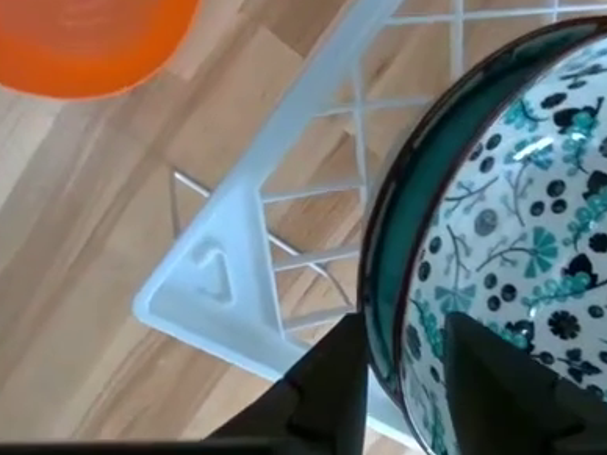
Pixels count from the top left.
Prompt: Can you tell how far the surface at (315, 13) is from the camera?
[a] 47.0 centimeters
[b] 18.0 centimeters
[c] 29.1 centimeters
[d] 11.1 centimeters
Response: c

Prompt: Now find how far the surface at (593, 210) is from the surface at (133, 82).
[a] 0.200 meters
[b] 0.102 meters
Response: a

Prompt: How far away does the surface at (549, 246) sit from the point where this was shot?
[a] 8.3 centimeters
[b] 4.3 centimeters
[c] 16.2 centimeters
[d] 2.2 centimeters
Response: c

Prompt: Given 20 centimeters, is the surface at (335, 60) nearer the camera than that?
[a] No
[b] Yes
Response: b

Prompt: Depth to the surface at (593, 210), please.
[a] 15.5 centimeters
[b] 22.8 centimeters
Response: a

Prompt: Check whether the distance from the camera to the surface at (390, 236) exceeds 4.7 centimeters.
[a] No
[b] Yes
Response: b

